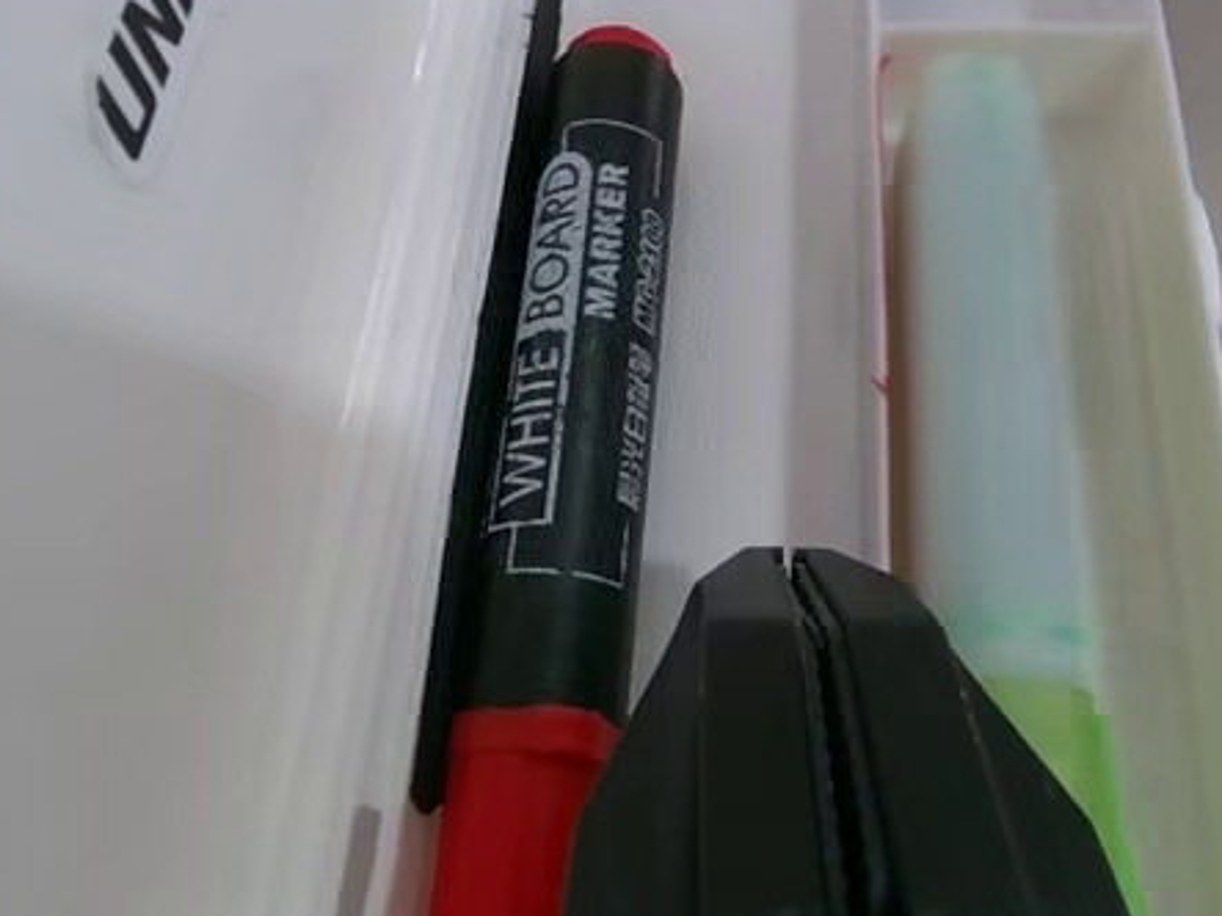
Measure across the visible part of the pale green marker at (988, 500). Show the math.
Real span: about 1.8 cm
Edges: (914, 510), (1075, 489)
Apparent span = sqrt((1075 - 914)^2 + (510 - 489)^2) = 162 px
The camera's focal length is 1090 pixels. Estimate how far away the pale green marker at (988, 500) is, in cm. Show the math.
Distance = focal length * real span / apparent span = 1090 * 1.8 / 162 = 12.1 cm
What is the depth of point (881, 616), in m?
0.077
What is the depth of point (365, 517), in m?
0.118
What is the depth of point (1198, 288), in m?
0.130
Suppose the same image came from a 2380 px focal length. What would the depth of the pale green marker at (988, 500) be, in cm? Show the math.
Distance = focal length * real span / apparent span = 2380 * 1.8 / 162 = 26.4 cm
